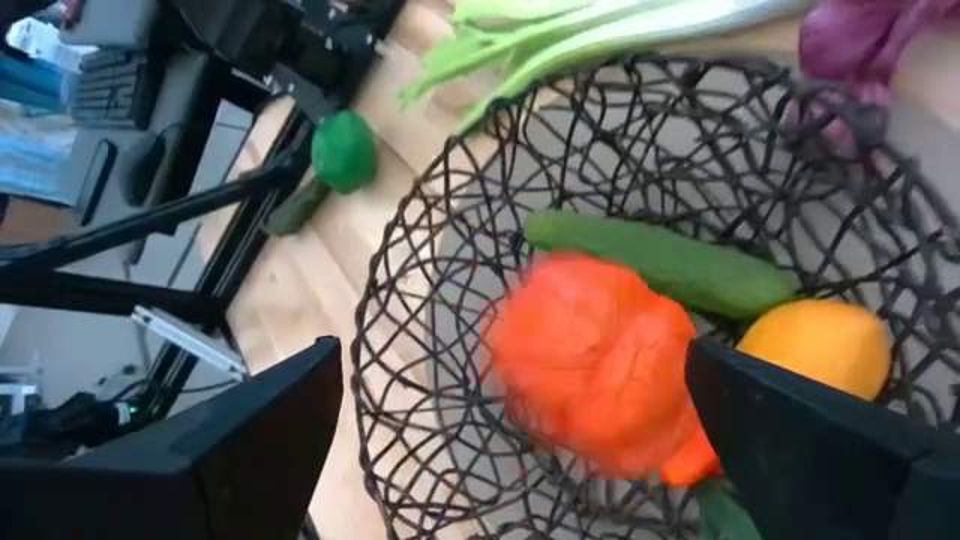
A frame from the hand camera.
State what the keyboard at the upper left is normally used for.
Typing on a computer
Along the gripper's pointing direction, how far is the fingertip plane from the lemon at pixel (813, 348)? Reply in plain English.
Approximately 91mm.
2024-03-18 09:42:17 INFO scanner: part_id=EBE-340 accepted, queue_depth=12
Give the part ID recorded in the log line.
EBE-340
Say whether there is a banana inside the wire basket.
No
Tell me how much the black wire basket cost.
Can't tell from the photo
